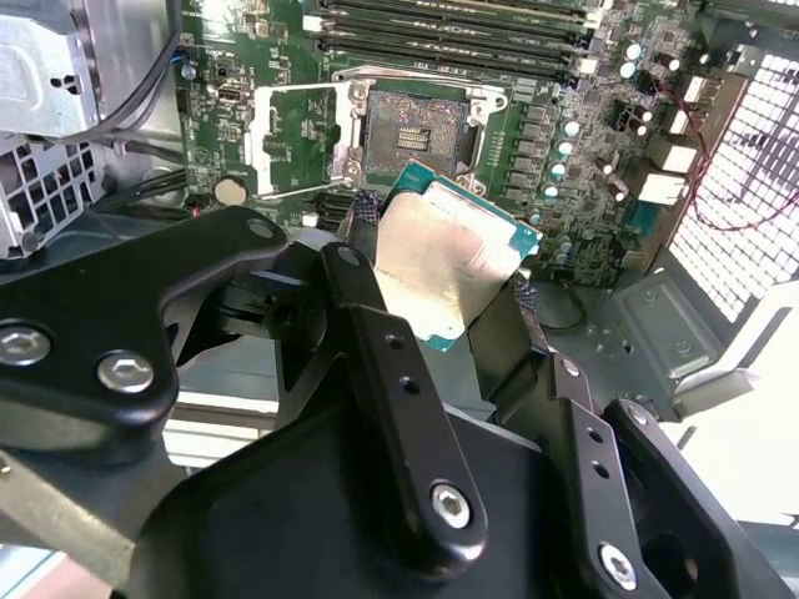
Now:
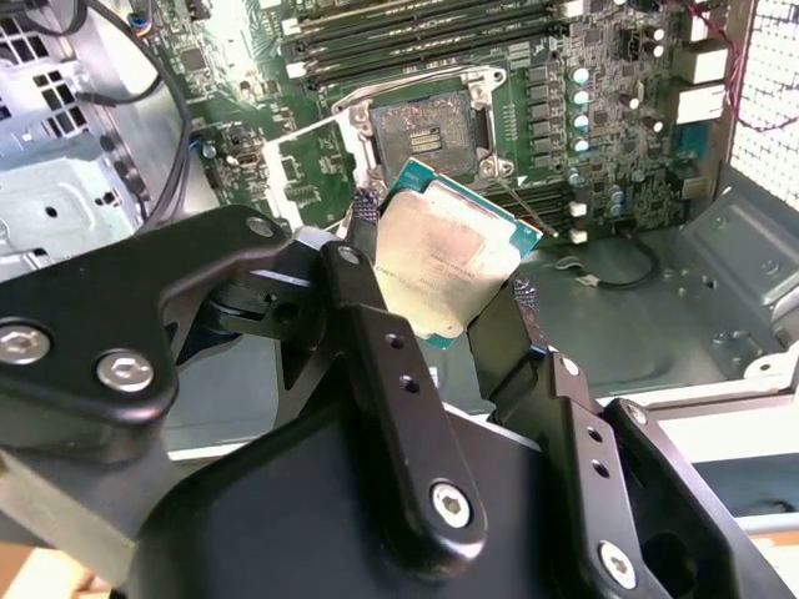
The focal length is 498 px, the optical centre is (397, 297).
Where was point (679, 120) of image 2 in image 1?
[641, 197]
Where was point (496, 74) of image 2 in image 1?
[498, 99]
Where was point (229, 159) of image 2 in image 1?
[208, 88]
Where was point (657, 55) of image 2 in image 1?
[639, 133]
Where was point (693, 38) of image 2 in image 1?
[672, 129]
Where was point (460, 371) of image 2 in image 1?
hidden
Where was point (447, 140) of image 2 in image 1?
[434, 145]
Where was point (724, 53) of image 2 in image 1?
[693, 152]
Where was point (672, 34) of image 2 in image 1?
[655, 120]
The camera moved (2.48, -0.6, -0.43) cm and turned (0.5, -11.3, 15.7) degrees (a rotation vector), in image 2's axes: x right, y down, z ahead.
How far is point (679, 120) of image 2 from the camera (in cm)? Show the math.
In image 1: (641, 197)
Lens distortion: small
Without the rotation = (641, 197) rotated by (-0.5, 11.3, -15.7) degrees = (733, 105)
Parallax in x = 733 - 679 = 54 px
Pixels from centre = 733 - 397 = 336 px
Depth = (focal length * move right - pixels from centre * move ahead) / parallax = (498 * 2.48 - 336 * (-0.43)) / 54 = (1235.04 - (-144.48)) / 54 = 1379.52 / 54 = 25.5 cm
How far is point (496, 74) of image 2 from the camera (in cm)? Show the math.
In image 1: (498, 99)
Lens distortion: small
Without the rotation = (498, 99) rotated by (-0.5, 11.3, -15.7) degrees = (543, 60)
Parallax in x = 543 - 496 = 47 px
Pixels from centre = 543 - 397 = 146 px
Depth = (focal length * move right - pixels from centre * move ahead) / parallax = (498 * 2.48 - 146 * (-0.43)) / 47 = (1235.04 - (-62.78)) / 47 = 1297.82 / 47 = 27.6 cm
